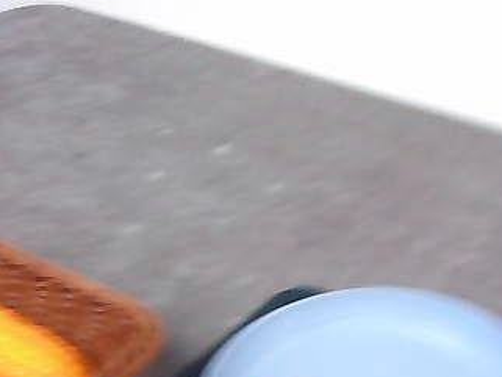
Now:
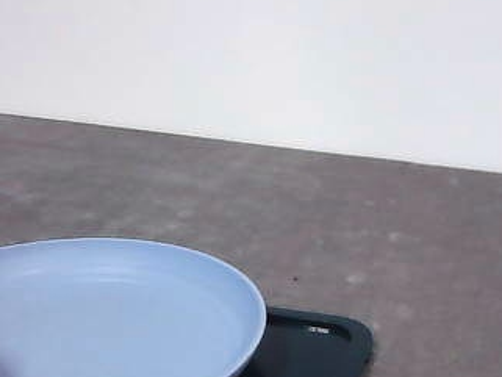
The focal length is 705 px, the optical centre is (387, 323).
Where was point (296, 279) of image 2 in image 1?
out of view
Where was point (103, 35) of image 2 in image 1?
[425, 16]
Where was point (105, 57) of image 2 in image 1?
[421, 38]
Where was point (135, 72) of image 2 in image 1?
[446, 57]
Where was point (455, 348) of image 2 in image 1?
out of view
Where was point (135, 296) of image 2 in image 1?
[442, 359]
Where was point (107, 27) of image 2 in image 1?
[429, 9]
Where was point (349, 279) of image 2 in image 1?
out of view
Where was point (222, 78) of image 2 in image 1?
out of view
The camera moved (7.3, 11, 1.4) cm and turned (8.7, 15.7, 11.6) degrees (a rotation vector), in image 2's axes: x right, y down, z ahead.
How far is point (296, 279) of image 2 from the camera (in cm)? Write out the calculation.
Same point in image 1: out of view, so can't triangulate
Estimated depth: about 48.3 cm
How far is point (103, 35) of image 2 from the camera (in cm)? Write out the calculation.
Same point in image 1: (425, 16)
Lens distortion: small
Without the rotation = (425, 16) rotated by (-8.7, -15.7, -11.6) degrees = (182, 146)
Shift in y = 146 - 35 = 111 px
Pixels from centre = 146 - 323 = -177 px
Depth = (focal length * move down - pixels from centre * move ahead) / shift = (705 * 11 - (-177) * 1.4) / 111 = (7755 - (-247.8)) / 111 = 8002.8 / 111 = 72.1 cm
